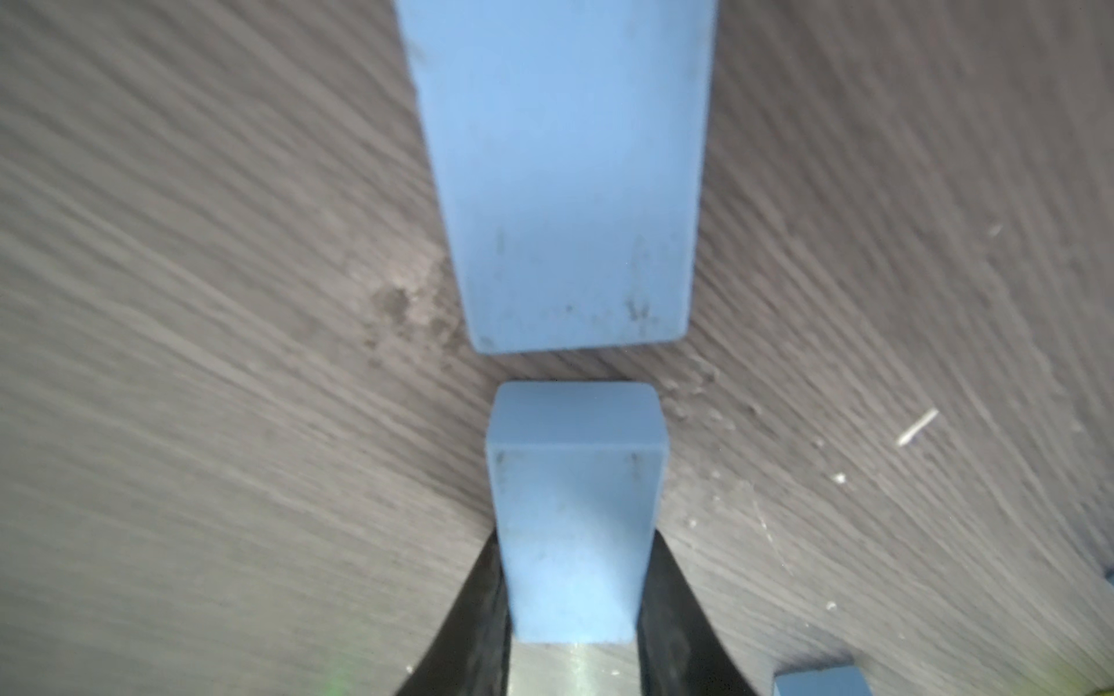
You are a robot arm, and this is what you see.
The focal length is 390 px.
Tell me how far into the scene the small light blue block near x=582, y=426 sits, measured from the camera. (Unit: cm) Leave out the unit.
6.4
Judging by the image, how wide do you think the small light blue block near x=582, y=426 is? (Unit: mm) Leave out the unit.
28
